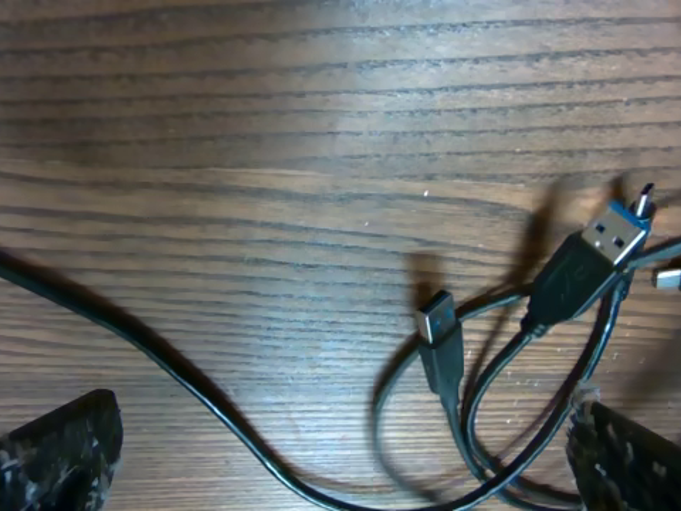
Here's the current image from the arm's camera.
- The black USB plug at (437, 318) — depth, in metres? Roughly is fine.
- roughly 0.15 metres
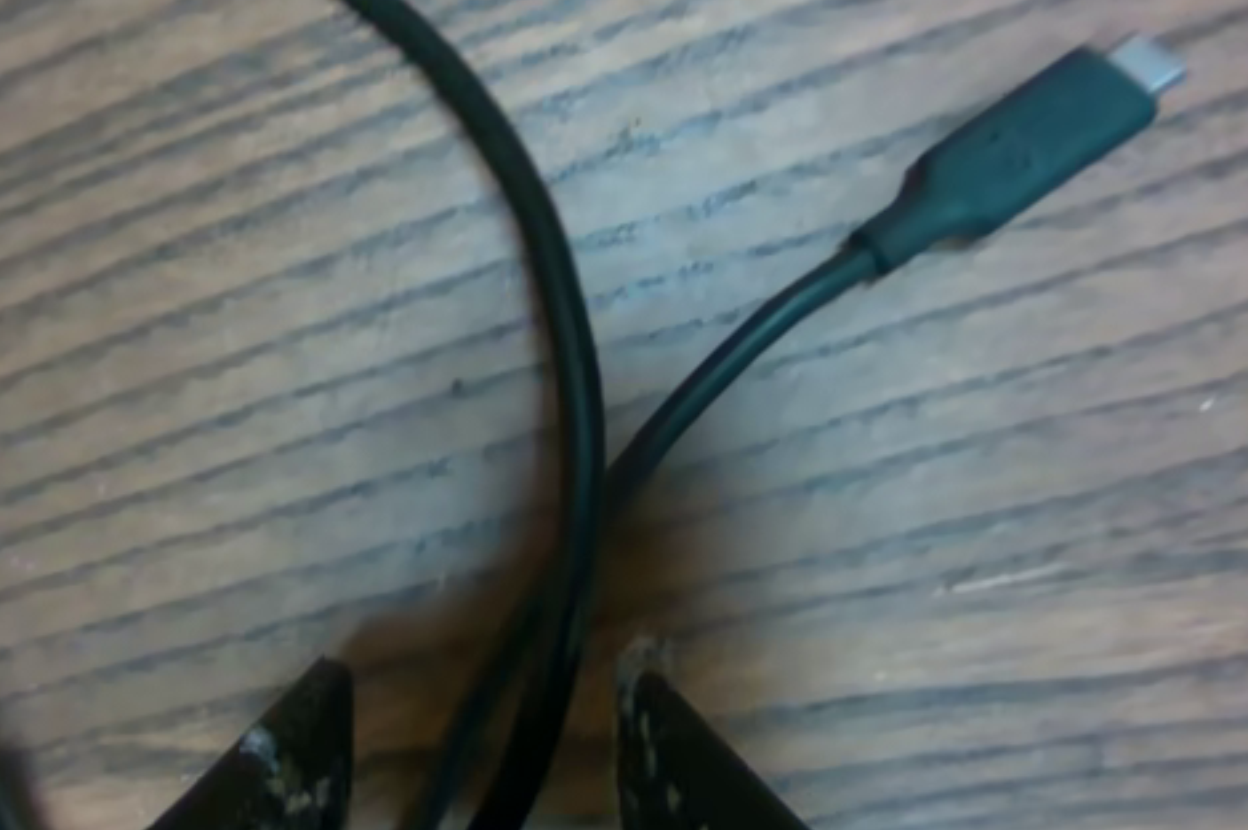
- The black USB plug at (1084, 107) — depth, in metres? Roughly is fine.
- roughly 0.10 metres
